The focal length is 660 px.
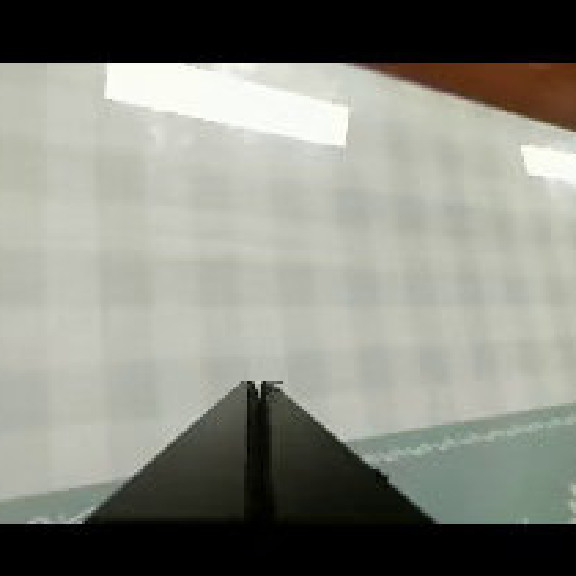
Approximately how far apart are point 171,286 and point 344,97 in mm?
265

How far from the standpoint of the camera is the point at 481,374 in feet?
2.13

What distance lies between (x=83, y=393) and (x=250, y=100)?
0.28 metres

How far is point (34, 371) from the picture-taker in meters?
0.41

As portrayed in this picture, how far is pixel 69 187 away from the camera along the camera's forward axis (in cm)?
44.4

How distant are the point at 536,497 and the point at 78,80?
1.824ft

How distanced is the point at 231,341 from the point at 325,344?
90 mm

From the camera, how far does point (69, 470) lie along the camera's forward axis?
1.340 ft

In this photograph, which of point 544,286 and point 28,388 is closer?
point 28,388

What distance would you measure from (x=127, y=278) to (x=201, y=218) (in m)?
0.08

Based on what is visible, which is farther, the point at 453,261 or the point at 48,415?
the point at 453,261

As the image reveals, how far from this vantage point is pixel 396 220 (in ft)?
2.05

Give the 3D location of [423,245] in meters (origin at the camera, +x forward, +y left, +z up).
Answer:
(0.641, -0.131, 0.041)

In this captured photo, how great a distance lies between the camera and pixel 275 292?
528mm

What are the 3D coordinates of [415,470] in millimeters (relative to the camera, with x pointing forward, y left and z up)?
(572, -111, -158)

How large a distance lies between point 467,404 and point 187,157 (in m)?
0.35

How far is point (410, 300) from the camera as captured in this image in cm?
61.7

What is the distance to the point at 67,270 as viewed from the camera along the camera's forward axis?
43.3 cm

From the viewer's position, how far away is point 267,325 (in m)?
0.52

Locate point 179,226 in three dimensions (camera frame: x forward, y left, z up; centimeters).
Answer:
(48.9, 8.0, 4.6)
